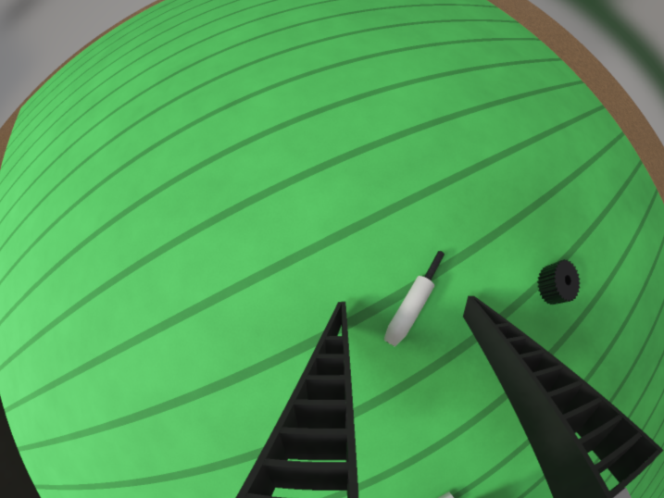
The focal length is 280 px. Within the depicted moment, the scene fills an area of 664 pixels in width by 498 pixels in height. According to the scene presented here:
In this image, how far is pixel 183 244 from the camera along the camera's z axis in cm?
14.2

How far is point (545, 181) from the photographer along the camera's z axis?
154mm

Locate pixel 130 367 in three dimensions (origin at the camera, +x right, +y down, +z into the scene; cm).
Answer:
(-11.8, 7.0, 12.1)

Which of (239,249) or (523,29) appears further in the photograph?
(523,29)

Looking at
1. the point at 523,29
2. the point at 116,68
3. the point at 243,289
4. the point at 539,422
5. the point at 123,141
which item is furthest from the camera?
the point at 523,29

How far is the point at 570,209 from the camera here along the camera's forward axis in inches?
5.83

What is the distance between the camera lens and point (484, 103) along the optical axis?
0.567 ft

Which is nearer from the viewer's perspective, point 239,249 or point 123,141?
point 239,249

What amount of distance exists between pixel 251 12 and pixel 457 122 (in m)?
0.25

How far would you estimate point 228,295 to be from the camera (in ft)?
0.44

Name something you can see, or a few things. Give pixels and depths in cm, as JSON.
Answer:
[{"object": "plug", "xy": [412, 305], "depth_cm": 12.3}, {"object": "gear", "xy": [556, 283], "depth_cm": 11.8}]

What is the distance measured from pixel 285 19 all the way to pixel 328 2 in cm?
6.1

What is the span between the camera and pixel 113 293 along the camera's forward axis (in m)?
0.13

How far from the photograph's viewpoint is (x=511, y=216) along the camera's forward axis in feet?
0.48

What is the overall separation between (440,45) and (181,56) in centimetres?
24.6

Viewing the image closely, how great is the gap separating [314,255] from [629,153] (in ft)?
1.22

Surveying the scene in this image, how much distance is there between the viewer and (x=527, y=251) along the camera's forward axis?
140 millimetres

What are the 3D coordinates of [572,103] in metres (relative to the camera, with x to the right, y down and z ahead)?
(0.254, -0.154, 0.184)
